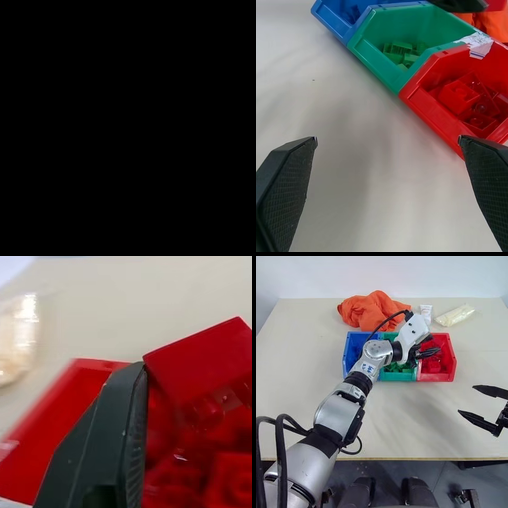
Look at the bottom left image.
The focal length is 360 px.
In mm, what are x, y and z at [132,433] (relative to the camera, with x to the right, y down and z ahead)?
(1, 10, 71)

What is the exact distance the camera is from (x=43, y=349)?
482mm

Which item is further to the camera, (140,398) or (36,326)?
(36,326)

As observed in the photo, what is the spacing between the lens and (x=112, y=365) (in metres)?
0.279

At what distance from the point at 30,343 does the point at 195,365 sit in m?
0.411

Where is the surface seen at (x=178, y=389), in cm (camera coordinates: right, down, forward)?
(1.4, 0.2, 9.3)

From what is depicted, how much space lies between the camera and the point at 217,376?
0.302 feet

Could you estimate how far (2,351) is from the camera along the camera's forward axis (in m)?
0.472

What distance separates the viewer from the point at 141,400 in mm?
90

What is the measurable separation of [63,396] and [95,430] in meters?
0.209

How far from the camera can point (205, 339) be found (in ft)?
0.335

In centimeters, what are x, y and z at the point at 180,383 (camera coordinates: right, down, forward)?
(1.4, 0.0, 9.4)

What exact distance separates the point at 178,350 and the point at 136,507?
4.6cm

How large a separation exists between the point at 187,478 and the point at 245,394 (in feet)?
0.430

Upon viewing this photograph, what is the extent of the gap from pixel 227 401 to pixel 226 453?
0.122 meters

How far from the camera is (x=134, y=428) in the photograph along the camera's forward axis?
7.4 centimetres

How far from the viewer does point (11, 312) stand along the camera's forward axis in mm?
566

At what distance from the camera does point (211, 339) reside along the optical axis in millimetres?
101
